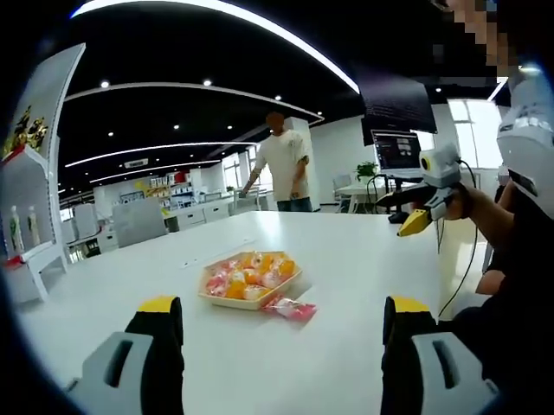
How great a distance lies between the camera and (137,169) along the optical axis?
4756mm

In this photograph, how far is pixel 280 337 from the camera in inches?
8.01

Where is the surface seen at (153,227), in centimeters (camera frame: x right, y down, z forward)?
(-103.3, 13.5, 119.6)

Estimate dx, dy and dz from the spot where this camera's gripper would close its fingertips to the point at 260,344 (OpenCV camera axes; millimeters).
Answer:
(-27, 125, 68)

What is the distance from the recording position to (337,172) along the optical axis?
4981mm

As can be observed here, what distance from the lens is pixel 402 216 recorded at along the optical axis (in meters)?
0.587

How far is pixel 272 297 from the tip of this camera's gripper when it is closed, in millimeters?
170

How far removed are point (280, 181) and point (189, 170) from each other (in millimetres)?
5294

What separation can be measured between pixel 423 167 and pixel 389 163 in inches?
25.96

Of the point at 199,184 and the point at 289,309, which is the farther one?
the point at 199,184

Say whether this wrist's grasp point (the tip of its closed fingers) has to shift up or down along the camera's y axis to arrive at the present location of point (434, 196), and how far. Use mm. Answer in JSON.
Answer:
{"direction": "up", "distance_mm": 74}

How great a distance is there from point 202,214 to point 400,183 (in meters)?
2.309

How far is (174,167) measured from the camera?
5.545 metres

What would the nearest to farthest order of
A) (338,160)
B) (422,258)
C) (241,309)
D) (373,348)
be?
(373,348)
(241,309)
(422,258)
(338,160)

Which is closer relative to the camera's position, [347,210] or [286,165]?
[286,165]

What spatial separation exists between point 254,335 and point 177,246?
614 millimetres

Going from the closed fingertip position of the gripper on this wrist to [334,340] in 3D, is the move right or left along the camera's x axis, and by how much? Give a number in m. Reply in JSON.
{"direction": "right", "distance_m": 0.068}

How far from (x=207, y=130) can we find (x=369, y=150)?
14.552ft

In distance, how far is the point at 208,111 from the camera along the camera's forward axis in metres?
3.453

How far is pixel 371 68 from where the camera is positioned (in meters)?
0.666

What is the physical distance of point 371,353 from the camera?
0.144 meters

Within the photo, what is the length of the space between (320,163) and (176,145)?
14.193 feet

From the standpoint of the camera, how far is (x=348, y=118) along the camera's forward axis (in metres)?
4.454

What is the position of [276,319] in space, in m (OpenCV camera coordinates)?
(-0.010, 0.164, 0.242)

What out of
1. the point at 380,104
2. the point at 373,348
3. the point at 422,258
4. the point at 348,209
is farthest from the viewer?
the point at 348,209

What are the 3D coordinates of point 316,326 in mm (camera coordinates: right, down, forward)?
(47, 160, 215)

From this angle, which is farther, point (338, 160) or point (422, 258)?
point (338, 160)
